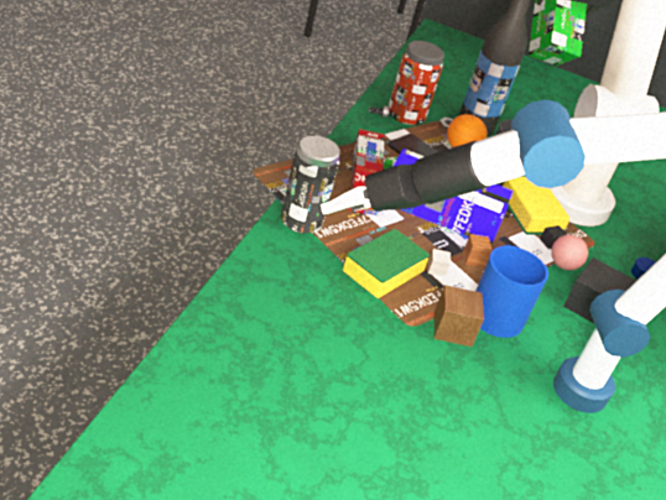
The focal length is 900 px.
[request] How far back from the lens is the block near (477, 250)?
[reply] 1.37 m
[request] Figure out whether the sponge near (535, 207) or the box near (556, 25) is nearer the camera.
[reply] the sponge
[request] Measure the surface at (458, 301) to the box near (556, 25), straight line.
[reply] 0.80 m
